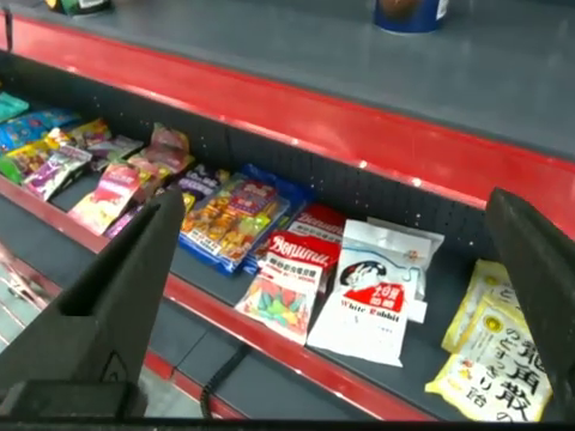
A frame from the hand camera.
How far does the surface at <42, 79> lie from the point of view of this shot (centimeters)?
113.7 cm
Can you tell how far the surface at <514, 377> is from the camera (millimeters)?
522 mm
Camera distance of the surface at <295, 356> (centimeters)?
60.0 cm
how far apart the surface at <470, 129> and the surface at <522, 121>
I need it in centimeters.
3.8 cm
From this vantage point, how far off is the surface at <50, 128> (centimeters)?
106.8 cm
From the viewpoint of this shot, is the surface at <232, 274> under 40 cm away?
No
